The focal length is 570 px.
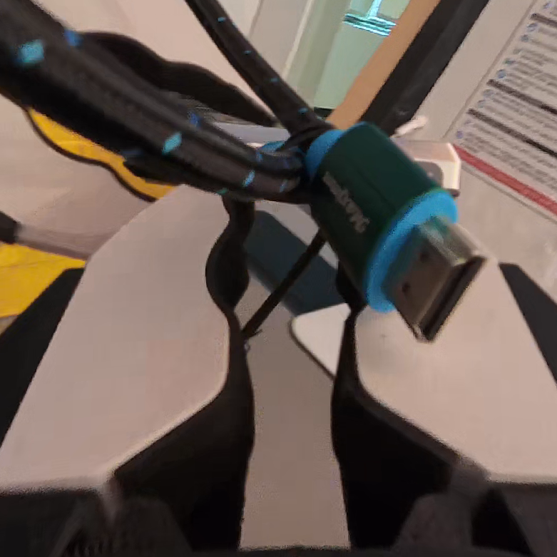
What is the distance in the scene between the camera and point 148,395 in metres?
0.077

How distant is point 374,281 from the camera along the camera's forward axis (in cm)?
8.4

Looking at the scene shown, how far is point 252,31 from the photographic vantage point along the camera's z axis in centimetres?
356.3

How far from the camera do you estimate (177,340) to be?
83 mm

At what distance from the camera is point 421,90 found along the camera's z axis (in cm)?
44.5

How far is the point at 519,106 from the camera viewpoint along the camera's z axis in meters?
0.400

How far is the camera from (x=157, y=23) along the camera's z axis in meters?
0.169
